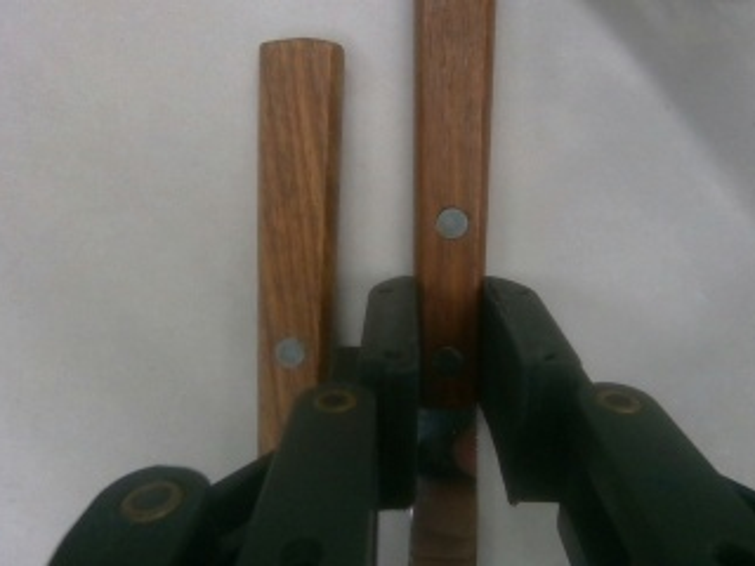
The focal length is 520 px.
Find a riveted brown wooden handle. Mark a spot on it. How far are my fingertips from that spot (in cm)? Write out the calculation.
Where the fingertips would meet: at (443, 313), depth ≈ 11.2 cm
Riveted brown wooden handle: at (300, 62), depth ≈ 9.8 cm
Forward = object depth - fingertip depth = 9.8 - 11.2 = -1.4 cm
Right of the fingertips ≈ -2.8 cm
Down from the fingertips ≈ -4.9 cm
Total distance = √(forward² + right² + down²) = √((-1.4)² + (-2.8)² + (-4.9)²) = 5.8 cm
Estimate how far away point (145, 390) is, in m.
0.11
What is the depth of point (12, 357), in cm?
11.2
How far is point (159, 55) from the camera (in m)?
0.11
